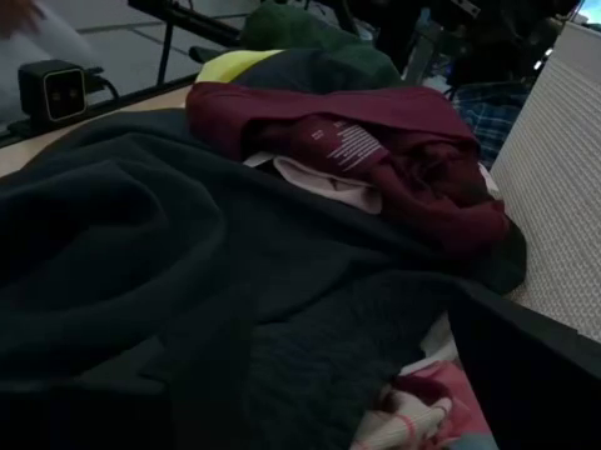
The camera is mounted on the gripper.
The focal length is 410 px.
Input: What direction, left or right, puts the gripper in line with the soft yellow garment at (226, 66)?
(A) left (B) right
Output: A
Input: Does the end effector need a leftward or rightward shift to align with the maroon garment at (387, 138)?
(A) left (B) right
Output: B
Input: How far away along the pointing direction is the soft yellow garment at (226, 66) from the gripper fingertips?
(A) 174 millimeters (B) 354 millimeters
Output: B
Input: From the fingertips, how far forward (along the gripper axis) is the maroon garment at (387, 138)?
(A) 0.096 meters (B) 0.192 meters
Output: B
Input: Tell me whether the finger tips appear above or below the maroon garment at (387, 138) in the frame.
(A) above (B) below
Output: B
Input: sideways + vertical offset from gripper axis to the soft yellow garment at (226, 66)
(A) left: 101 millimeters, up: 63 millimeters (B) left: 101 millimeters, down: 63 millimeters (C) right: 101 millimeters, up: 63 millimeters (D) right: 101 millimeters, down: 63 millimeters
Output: A
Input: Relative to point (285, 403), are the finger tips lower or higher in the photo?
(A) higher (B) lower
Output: A
